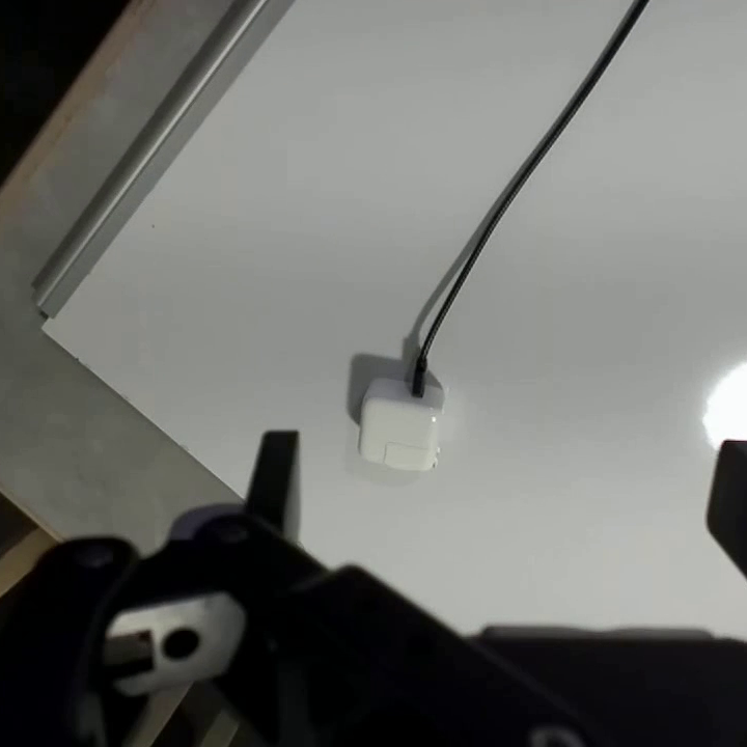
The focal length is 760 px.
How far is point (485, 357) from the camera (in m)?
0.43
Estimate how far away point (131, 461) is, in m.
0.52
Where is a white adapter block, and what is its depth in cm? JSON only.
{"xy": [399, 416], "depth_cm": 42.2}
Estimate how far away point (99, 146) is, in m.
0.42
